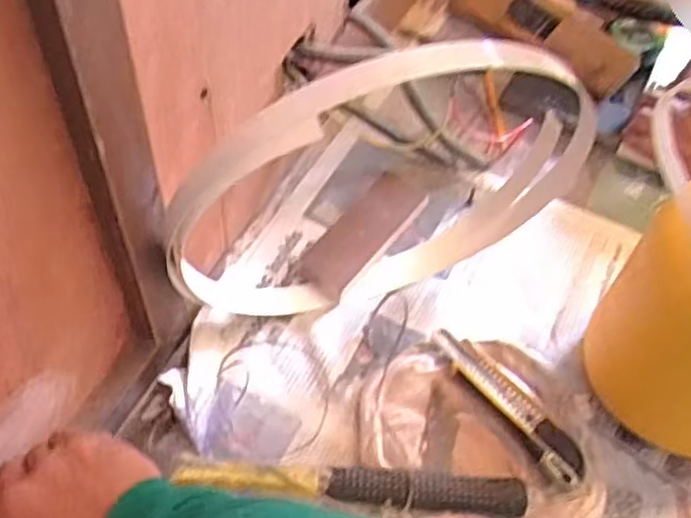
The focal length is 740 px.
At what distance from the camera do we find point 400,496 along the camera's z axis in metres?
0.528

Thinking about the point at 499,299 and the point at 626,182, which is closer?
the point at 499,299

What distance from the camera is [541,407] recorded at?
57.2 centimetres

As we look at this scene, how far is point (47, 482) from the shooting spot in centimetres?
40.9

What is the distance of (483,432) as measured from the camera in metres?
0.576

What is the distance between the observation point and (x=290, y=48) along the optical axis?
640mm

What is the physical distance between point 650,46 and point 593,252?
28.6 centimetres

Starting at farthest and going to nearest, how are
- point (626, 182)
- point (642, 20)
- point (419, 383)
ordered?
point (642, 20), point (626, 182), point (419, 383)

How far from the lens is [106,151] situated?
0.407m

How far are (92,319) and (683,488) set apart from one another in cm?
45.8

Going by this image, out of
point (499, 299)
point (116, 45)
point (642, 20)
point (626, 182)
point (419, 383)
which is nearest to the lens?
point (116, 45)

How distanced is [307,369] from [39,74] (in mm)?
336

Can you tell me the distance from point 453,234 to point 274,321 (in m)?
0.183

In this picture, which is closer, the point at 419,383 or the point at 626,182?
the point at 419,383

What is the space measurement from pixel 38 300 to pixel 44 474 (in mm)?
102

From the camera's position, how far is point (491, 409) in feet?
1.901

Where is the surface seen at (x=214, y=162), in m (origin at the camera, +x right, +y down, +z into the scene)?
(-0.078, -0.058, 0.440)

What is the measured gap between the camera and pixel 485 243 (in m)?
0.670

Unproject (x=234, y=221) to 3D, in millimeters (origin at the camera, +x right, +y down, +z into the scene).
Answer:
(-101, -34, 671)

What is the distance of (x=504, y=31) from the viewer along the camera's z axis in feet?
2.813

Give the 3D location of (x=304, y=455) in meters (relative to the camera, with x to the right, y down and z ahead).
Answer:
(-0.032, 0.151, 0.569)

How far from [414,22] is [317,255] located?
369 mm
